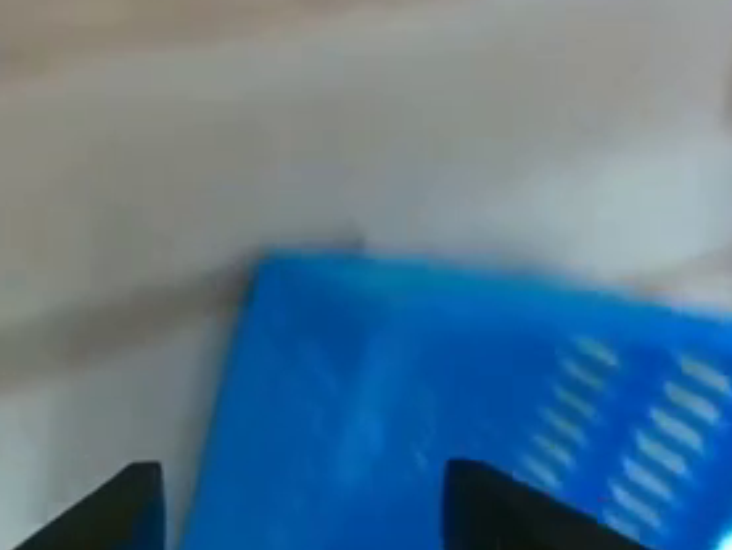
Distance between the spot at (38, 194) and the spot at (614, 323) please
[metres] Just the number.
0.109
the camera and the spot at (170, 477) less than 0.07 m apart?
no
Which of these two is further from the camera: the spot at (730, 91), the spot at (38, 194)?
spot at (730, 91)
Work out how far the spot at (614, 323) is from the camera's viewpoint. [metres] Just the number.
0.171
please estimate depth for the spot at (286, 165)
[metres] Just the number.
0.169
